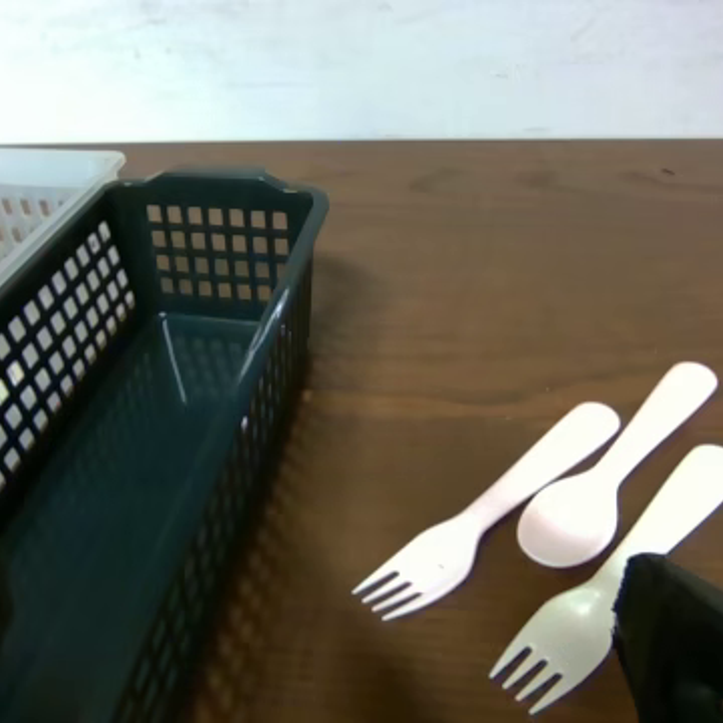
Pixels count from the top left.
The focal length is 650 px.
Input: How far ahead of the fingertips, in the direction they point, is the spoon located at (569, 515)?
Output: 15.0 centimetres
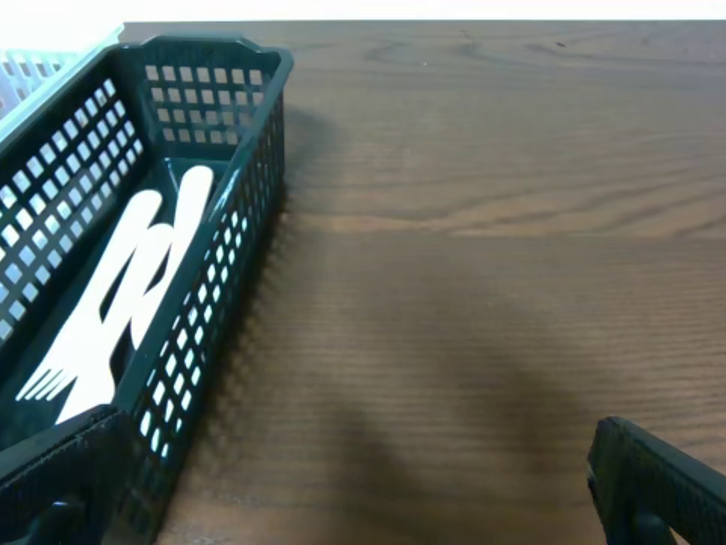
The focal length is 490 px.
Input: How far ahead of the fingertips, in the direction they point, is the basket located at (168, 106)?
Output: 28.2 centimetres
